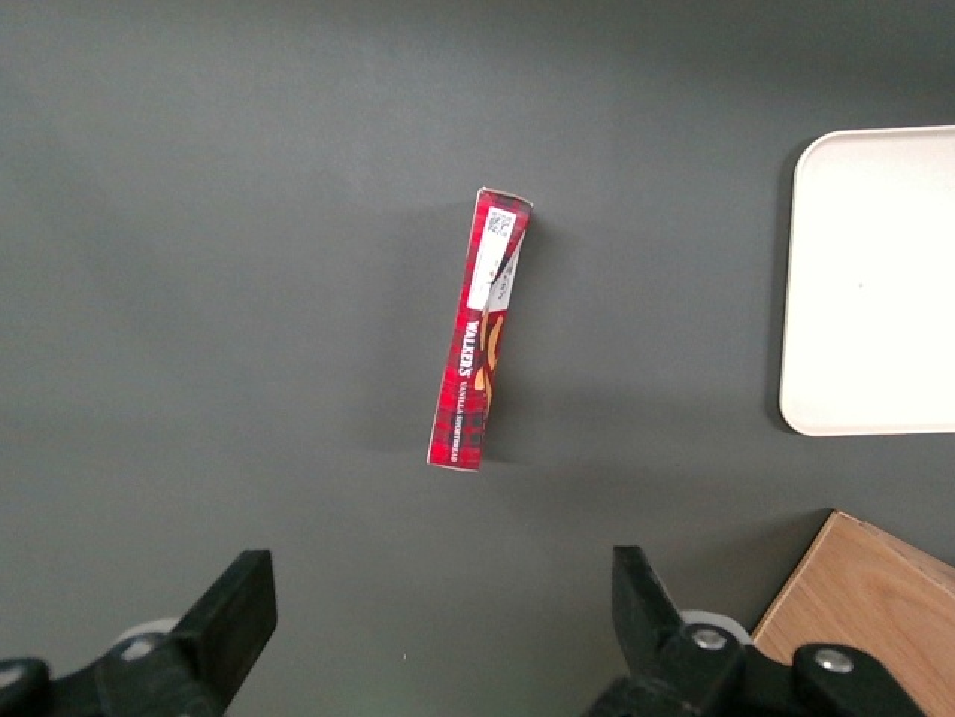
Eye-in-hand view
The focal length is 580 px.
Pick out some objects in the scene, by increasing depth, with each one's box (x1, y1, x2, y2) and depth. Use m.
red plaid matchbox: [427, 188, 533, 471], 0.400 m
brown wooden block: [754, 511, 955, 717], 0.493 m
white plastic tray: [780, 127, 955, 436], 0.516 m

